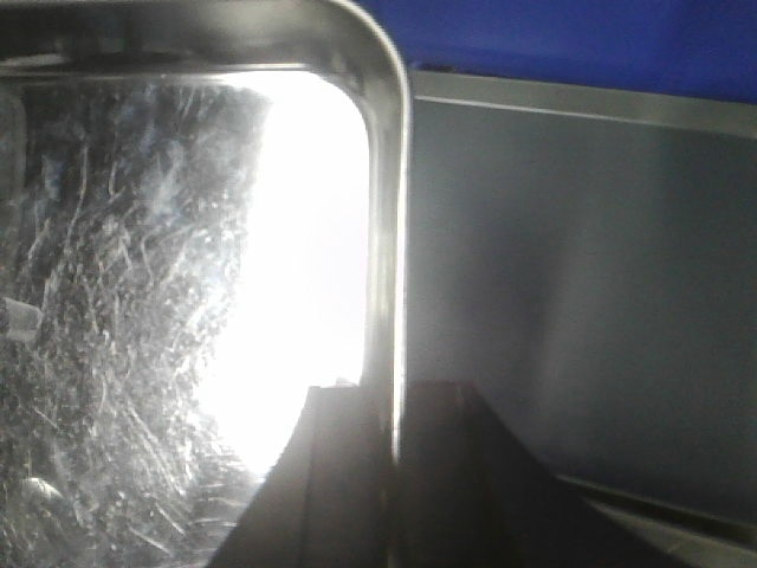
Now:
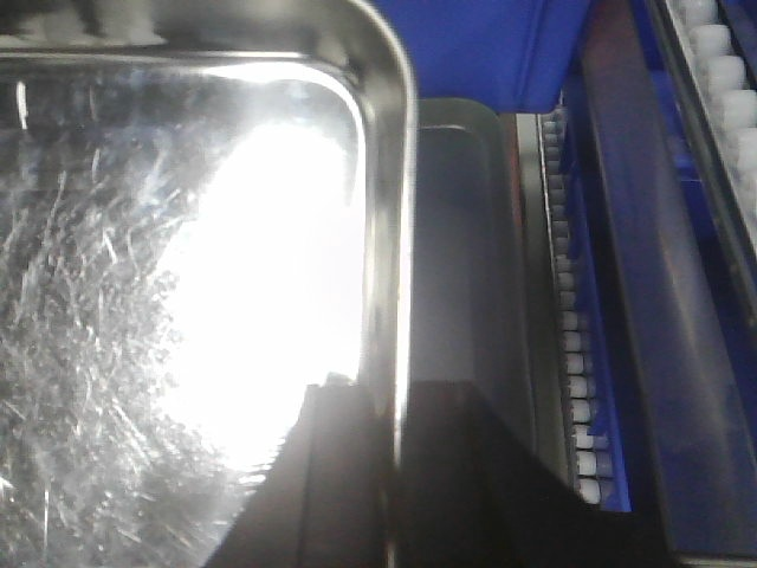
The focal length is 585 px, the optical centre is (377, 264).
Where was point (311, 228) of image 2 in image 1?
[294, 361]
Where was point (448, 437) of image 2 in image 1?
on the gripper
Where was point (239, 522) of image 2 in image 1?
on the gripper
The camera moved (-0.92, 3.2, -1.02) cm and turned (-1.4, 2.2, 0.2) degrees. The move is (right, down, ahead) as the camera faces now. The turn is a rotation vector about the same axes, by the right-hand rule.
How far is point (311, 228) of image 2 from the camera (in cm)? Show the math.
Same point in image 1: (294, 361)
Lens distortion: small
With the camera's turn undone = (294, 361) rotated by (1.4, -2.2, -0.2) degrees = (272, 347)
Parallax in y = 347 − 228 = 119 px
Pixels from centre = 347 − 264 = 83 px
Depth = (focal length × move down − pixels from centre × move ahead) ÷ parallax = (585 × 3.2 − 83 × (-1.02)) ÷ 119 = (1872 − (-84.66)) ÷ 119 = 1956.66 ÷ 119 = 16.4 cm
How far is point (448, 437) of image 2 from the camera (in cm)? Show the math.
Same point in image 1: it moves with the camera, so can't triangulate
Estimated depth ≈ 9.3 cm
